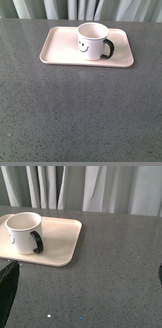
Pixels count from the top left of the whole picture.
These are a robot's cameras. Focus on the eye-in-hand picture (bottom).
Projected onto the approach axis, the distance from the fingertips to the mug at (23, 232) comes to 0.281 meters.
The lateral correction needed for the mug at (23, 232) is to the left.
